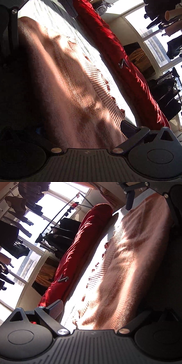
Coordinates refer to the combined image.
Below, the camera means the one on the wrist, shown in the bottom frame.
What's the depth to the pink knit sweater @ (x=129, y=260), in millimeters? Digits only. 208
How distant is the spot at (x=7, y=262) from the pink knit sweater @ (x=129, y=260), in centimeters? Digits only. 187.6
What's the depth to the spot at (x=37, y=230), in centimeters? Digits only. 214.6
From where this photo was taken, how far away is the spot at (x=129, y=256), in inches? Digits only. 8.4
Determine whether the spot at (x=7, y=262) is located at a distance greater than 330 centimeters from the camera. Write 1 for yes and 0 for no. 0
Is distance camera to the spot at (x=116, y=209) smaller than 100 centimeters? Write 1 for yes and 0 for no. 0
